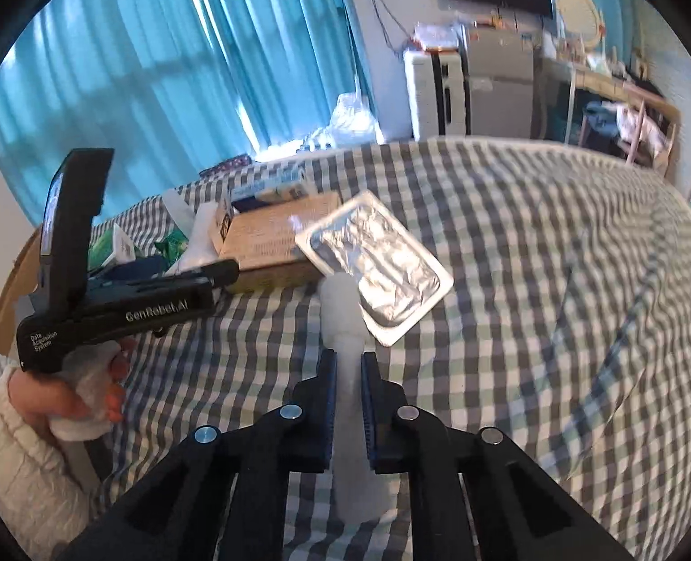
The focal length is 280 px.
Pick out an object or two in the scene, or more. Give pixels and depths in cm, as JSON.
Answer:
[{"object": "translucent tube", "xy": [344, 318], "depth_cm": 13.3}, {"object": "brown box", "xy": [277, 237], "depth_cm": 20.0}]

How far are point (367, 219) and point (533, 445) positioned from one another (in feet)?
0.56

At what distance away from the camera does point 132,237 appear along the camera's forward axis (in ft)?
1.05

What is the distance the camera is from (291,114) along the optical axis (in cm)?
166.8

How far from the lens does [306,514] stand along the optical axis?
10.8 centimetres

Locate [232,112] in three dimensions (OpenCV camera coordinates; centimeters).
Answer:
(-75.5, -112.4, 148.3)

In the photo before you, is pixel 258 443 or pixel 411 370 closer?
pixel 258 443

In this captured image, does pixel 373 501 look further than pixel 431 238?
No

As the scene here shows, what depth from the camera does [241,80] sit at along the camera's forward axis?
4.643 ft

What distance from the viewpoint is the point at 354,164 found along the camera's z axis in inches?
9.72

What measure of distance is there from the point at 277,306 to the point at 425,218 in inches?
5.03

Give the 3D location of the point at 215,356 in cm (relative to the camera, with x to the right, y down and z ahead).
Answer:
(-9.5, 5.5, 18.2)

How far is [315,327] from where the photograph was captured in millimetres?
174

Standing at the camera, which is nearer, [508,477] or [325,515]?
[508,477]

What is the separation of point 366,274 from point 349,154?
146 mm

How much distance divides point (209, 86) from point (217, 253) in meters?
1.72

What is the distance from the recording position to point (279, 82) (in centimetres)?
147.0

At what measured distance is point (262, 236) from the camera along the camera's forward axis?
0.20 metres
